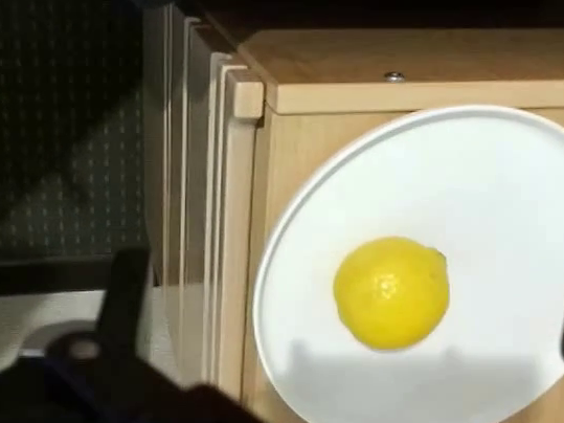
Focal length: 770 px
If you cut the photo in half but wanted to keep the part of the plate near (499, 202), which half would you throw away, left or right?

Left.

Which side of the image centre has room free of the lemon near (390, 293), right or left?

Left.

